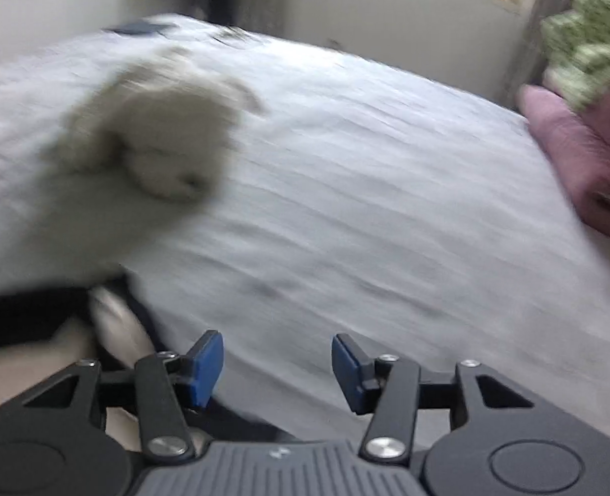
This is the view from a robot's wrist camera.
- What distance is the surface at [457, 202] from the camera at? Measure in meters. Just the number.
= 0.443
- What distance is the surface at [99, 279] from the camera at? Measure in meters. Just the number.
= 0.251
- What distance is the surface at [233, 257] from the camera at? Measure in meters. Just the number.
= 0.297
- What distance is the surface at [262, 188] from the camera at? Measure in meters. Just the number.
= 0.384
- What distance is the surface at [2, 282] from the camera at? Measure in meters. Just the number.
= 0.222
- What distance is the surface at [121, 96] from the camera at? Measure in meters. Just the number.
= 0.305
